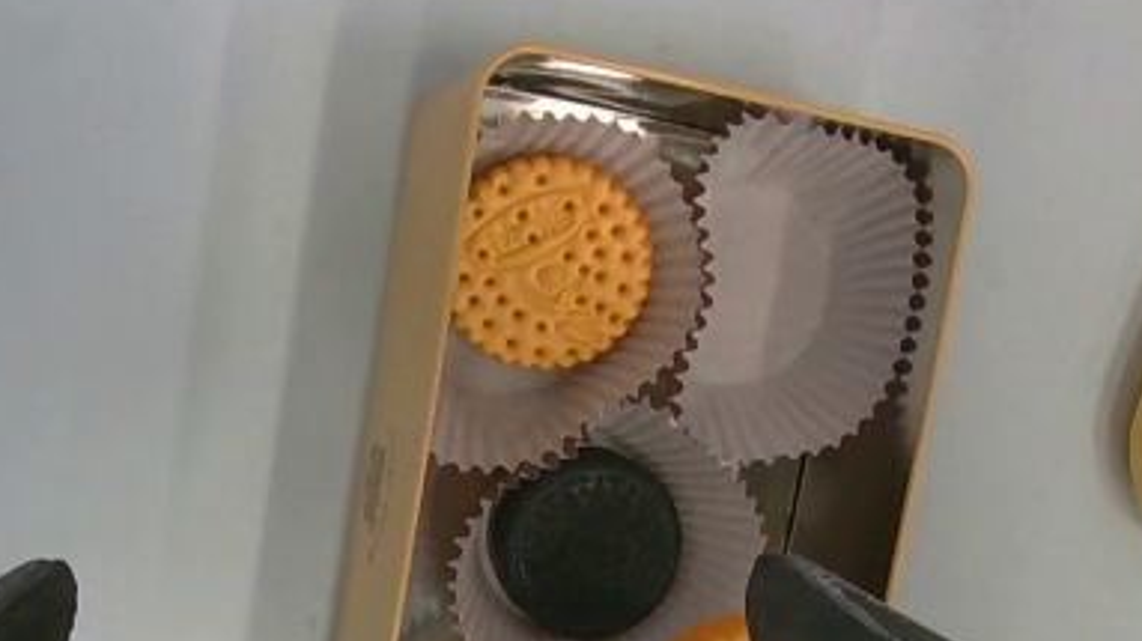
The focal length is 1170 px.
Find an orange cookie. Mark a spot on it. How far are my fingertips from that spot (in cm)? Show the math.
Where the fingertips would meet: at (407, 583), depth ~ 14.9 cm
Orange cookie: at (553, 269), depth ~ 25.9 cm
Ahead = object depth - fingertip depth = 25.9 - 14.9 = 11.0 cm
Right of the fingertips ~ 3.1 cm
Down from the fingertips ~ -5.6 cm
Straight-line distance = sqrt(ahead**2 + right**2 + down**2) = sqrt(11.0**2 + 3.1**2 + (-5.6)**2) = 12.7 cm
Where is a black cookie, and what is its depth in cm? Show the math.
Location: (585, 538)
Edges: (509, 592), (672, 506)
Size in the image = sqrt((672 - 509)**2 + (592 - 506)**2) = 184 px
True size ~ 4.4 cm
Depth = focal length * true size / size in the image = 1170 * 4.4 / 184 = 28.0 cm
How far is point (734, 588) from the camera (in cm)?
28.0
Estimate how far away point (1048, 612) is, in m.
0.333
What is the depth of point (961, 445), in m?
0.317
